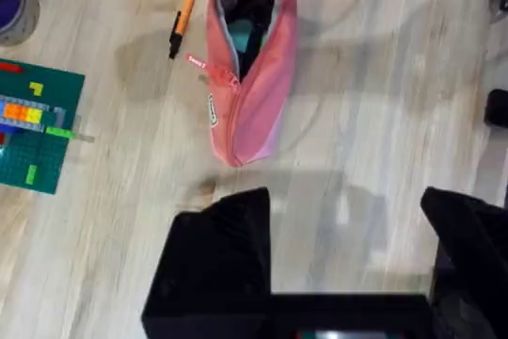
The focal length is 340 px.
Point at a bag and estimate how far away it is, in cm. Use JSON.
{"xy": [250, 24], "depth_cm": 42.2}
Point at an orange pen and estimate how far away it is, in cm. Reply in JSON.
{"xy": [183, 14], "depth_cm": 44.8}
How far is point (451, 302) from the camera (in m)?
0.391
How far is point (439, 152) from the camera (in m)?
0.435
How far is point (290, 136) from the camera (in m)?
0.440
